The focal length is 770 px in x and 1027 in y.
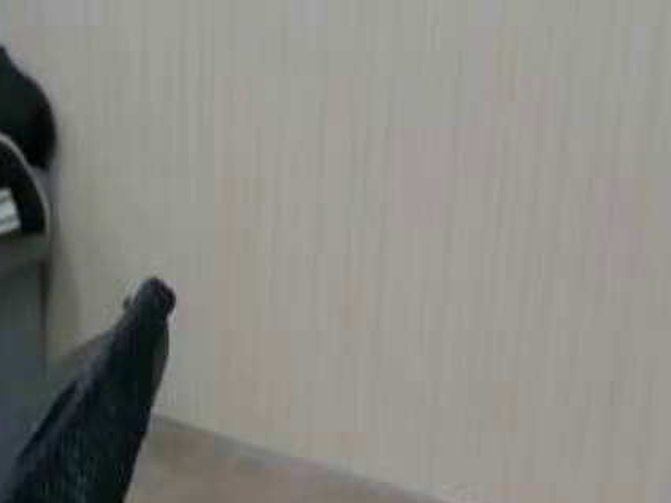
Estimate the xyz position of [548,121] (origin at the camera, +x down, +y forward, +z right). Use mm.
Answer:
(-118, 934, 259)

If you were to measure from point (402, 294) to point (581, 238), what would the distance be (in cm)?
24.4

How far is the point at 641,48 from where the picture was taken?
88.1 cm

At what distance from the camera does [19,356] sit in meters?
1.238

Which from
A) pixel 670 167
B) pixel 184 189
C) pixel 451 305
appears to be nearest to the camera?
pixel 670 167

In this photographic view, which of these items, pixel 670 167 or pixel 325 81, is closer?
pixel 670 167

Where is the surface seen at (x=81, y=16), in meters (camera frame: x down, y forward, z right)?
(-0.246, 1.189, -0.353)

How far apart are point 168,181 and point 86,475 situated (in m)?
1.088

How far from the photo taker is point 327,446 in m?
1.114

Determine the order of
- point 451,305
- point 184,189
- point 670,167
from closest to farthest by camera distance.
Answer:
point 670,167, point 451,305, point 184,189

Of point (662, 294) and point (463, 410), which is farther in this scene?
point (463, 410)

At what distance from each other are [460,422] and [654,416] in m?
0.253

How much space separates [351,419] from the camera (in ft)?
3.585

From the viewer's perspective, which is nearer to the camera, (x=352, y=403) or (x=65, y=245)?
(x=352, y=403)

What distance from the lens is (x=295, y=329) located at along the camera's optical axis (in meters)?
1.111

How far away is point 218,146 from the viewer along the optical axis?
1.126 meters

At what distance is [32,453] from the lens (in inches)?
3.67

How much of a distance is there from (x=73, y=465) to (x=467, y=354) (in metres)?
0.938

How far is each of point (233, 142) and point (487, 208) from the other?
1.193ft

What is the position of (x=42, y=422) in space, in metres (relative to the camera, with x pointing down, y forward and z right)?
(0.016, 0.098, -0.035)

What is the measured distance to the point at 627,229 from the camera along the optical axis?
907mm

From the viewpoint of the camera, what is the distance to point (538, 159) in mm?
943

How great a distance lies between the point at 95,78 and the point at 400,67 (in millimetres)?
464
